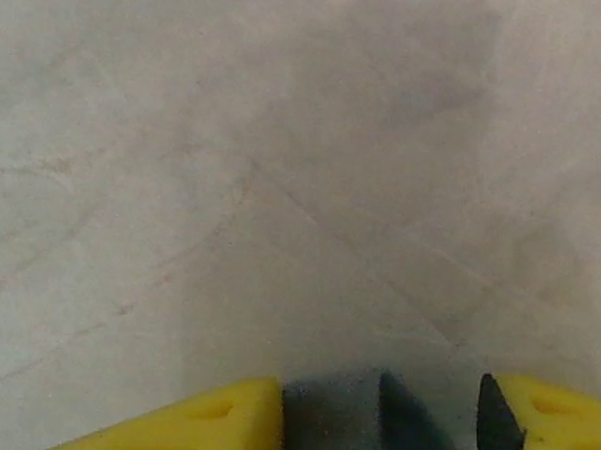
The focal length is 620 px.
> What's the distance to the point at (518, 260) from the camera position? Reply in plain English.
From the viewpoint of this photo, the point at (518, 260) is 90 millimetres away.
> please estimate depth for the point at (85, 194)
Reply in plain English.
Relative to the camera, the point at (85, 194) sits at a depth of 97 millimetres.
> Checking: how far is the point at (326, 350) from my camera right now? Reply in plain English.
The range from the camera to the point at (326, 350) is 98 millimetres.
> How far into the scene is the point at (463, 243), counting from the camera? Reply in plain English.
The range from the camera to the point at (463, 243) is 91 millimetres.
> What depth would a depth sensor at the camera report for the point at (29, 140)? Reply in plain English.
The z-distance from the camera to the point at (29, 140) is 96 millimetres.
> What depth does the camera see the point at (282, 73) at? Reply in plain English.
Looking through the camera, the point at (282, 73) is about 89 millimetres away.
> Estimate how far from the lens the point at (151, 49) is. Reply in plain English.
The distance from the camera to the point at (151, 49) comes out to 90 millimetres.
